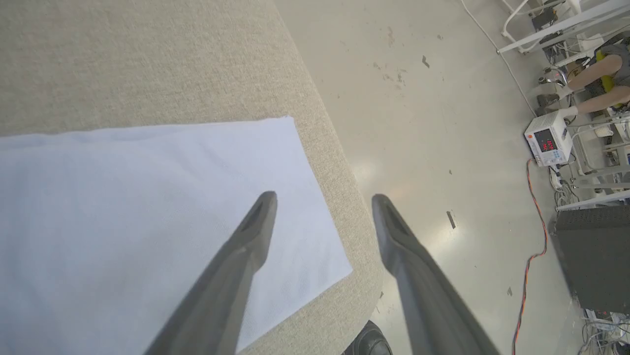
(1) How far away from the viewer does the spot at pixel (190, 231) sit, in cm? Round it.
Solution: Somewhere near 17 cm.
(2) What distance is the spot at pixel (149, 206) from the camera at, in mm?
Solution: I'd estimate 164 mm.
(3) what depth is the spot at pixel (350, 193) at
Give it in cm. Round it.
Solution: The spot at pixel (350, 193) sits about 26 cm away.
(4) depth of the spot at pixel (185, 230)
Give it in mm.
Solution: The camera is 174 mm from the spot at pixel (185, 230).
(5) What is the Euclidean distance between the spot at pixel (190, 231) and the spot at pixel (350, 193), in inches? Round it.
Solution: Best guess: 6 in.
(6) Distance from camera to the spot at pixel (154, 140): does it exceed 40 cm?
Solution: No.
